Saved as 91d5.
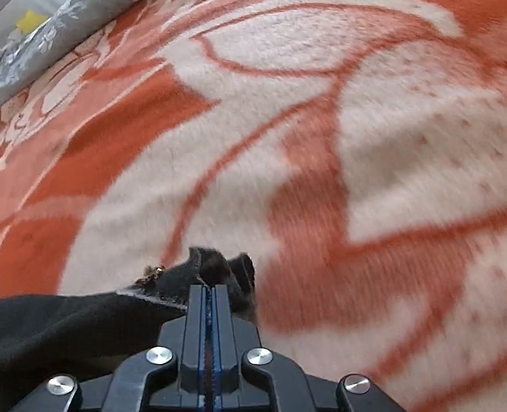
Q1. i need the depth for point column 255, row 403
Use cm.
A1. It's roughly 6.9 cm from the lens.

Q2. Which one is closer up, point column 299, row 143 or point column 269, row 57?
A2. Point column 299, row 143, by the look of it.

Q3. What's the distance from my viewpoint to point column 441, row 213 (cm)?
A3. Maybe 16.9 cm.

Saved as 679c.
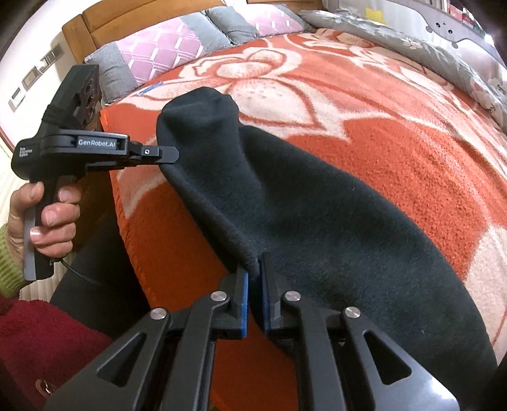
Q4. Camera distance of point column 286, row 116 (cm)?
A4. 27.7 cm from the camera.

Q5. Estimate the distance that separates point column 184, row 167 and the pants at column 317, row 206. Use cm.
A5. Close to 13.5 cm.

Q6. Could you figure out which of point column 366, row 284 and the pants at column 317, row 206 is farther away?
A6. The pants at column 317, row 206 is deeper.

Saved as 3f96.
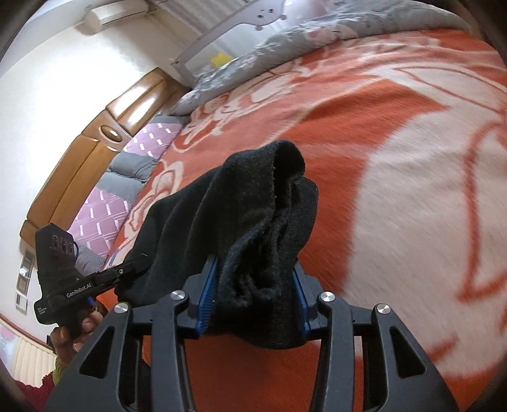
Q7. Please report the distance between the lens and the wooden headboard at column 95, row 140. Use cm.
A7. Estimated at 89.5 cm.

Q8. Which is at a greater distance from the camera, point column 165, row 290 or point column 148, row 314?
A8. I'd go with point column 165, row 290.

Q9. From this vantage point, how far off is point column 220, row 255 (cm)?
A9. Looks like 11.0 cm.

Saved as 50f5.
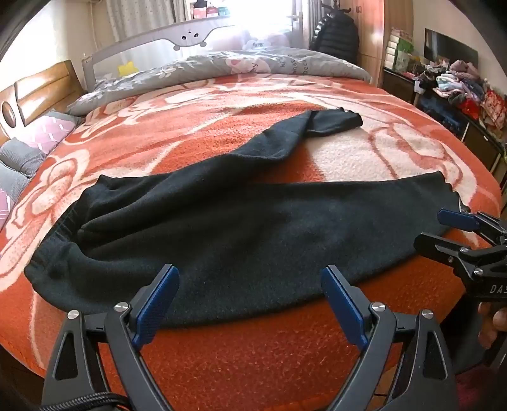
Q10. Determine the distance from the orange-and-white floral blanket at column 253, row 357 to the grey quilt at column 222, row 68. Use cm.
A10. roughly 110.1 cm

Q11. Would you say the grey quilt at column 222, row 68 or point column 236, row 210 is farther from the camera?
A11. The grey quilt at column 222, row 68, I'd say.

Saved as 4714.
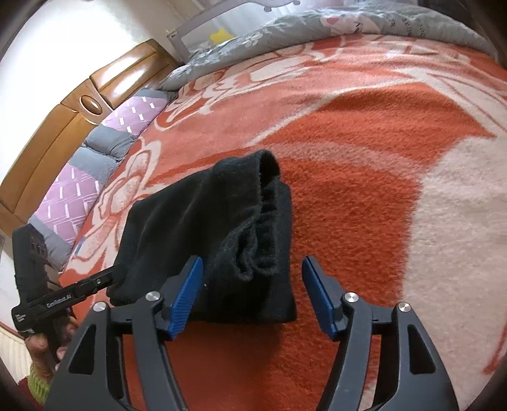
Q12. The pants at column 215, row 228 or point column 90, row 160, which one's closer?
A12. The pants at column 215, row 228 is closer.

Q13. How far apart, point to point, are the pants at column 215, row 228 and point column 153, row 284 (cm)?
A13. approx 8.7 cm

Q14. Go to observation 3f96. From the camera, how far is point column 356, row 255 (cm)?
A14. 16.9 cm, roughly.

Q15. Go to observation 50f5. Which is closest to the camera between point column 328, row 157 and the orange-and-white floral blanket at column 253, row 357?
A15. Going with the orange-and-white floral blanket at column 253, row 357.

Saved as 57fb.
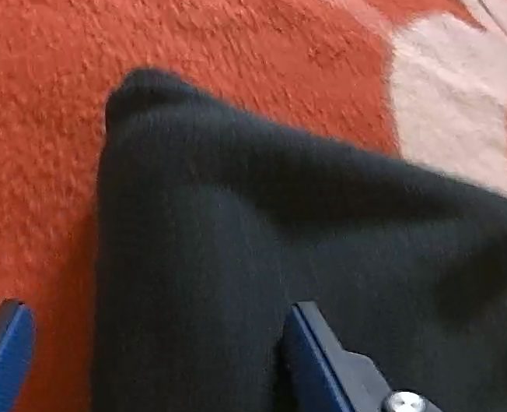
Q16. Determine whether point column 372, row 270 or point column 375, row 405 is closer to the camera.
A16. point column 375, row 405

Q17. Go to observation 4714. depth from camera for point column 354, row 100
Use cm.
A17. Depth: 23.5 cm.

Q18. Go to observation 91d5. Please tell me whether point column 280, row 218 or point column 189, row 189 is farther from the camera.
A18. Point column 189, row 189 is deeper.

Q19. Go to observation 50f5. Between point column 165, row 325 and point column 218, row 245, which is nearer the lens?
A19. Going with point column 165, row 325.

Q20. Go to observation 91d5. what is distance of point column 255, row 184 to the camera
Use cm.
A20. I'd say 24.4 cm.

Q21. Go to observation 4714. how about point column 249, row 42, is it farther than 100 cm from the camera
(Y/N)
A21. N

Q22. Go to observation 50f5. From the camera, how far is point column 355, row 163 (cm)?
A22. About 29.1 cm.

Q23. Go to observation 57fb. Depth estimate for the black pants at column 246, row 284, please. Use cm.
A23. Close to 12.8 cm.

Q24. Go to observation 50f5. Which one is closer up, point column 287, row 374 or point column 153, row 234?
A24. Point column 287, row 374 is in front.

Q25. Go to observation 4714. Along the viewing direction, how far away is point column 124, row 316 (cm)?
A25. I'd say 6.1 cm.

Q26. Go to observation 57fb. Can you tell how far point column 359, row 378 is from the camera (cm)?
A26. It's roughly 9.3 cm from the lens.

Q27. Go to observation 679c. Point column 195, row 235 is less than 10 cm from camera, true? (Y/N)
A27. N

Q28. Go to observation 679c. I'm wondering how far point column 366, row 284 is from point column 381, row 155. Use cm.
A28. Looks like 17.9 cm.

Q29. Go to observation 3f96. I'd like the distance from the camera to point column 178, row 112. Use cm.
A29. 119.3 cm or so.

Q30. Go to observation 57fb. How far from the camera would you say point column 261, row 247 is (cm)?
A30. It's 13.8 cm away.

